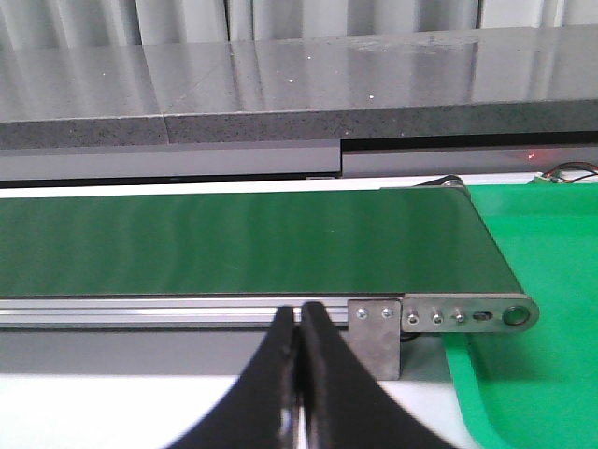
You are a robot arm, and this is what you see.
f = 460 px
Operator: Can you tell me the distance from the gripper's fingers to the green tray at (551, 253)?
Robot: About 39.7 centimetres
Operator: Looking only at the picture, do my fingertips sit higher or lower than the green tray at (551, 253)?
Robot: Lower
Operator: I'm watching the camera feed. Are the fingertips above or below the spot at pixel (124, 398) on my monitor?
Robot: Above
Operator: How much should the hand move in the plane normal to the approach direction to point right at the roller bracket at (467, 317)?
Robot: Right 10.2 centimetres, down 8.9 centimetres
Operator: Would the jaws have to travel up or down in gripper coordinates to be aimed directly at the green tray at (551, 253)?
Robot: Down
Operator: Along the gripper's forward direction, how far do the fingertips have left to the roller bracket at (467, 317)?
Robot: About 14.8 centimetres
